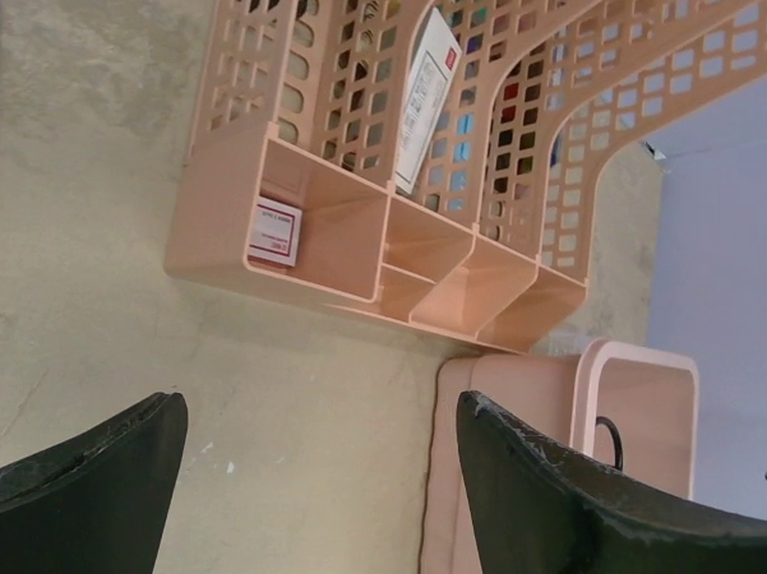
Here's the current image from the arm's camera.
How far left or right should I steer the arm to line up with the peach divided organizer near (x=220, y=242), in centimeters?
Just about 5.3 centimeters to the left.

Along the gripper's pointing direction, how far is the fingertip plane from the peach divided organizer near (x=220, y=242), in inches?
About 4.7 inches, forward only.

